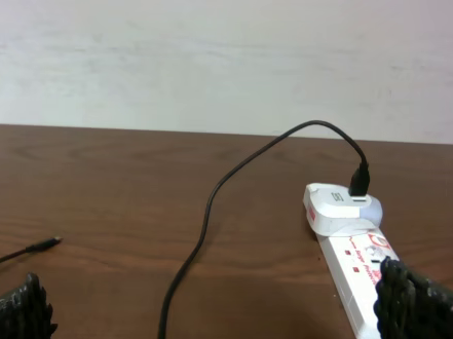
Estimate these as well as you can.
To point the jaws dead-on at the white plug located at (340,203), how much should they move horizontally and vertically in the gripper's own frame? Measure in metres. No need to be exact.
0.13 metres to the right, 0.08 metres down.
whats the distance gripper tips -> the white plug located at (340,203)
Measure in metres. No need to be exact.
0.27 metres.
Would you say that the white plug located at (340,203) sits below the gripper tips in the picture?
No.
